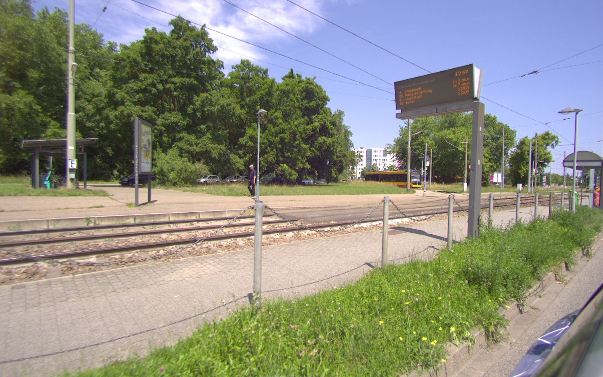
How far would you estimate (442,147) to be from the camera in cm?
7271

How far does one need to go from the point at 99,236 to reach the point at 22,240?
1686mm

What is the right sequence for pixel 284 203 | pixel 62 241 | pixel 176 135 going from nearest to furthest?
pixel 62 241 → pixel 284 203 → pixel 176 135

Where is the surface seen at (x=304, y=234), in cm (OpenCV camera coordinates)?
(17, 124, 818)

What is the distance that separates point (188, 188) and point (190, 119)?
12467 mm

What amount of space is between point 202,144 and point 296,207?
17523mm

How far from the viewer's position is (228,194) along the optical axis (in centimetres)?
1806

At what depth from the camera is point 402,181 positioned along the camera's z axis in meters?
59.7

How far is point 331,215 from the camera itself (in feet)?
38.1

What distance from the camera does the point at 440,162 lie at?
7222cm

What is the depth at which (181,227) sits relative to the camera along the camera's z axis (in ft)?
26.3

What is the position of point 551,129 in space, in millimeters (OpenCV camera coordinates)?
(56862, -11894, 69909)

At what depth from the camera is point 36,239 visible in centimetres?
689

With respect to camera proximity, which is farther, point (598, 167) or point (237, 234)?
point (598, 167)

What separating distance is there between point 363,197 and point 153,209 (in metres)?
14.3

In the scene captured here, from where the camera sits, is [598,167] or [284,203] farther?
[598,167]

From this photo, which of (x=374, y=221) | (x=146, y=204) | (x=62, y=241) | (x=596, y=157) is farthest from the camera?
(x=596, y=157)

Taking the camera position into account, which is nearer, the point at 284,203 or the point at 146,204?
the point at 146,204

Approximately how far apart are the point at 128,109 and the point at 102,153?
88.3ft

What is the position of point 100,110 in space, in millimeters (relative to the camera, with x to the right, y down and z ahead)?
(-17819, -6514, 28281)

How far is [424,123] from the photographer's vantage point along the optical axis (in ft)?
238

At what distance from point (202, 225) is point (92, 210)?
3423 millimetres

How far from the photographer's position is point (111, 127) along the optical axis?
89.8 ft
